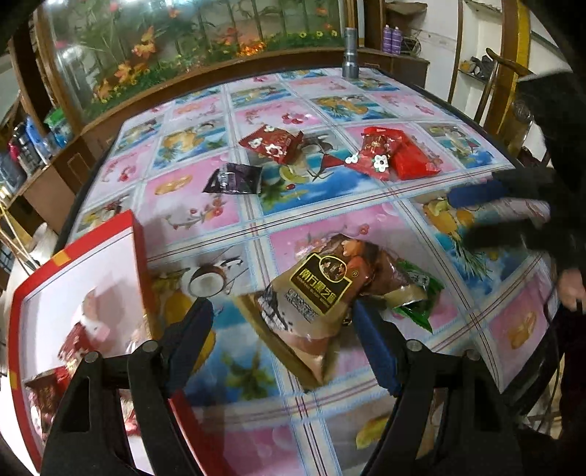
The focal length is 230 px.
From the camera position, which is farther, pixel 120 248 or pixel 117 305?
pixel 120 248

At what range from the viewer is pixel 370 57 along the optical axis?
1021mm

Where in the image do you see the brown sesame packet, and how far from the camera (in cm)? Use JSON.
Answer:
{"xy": [314, 292], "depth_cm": 13.0}

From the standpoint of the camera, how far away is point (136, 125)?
1.431 ft

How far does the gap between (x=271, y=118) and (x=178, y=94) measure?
40.61 inches

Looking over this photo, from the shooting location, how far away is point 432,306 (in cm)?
13.8

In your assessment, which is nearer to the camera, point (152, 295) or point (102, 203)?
point (152, 295)

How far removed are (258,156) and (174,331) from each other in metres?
0.237

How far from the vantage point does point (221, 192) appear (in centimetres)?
22.5

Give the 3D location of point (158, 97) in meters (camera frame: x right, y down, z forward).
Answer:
(-0.677, -0.781, 0.921)

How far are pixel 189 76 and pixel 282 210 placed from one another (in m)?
1.204

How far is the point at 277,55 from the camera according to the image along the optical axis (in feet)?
3.193

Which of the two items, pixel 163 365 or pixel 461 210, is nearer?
pixel 163 365

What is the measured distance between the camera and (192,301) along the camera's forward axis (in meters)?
0.166

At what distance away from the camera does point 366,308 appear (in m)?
0.100

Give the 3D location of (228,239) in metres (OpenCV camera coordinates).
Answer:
(-0.047, -0.001, 0.198)

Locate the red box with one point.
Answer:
(73, 256)

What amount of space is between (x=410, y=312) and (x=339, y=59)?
154.9cm

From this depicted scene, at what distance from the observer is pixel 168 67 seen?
0.869 meters
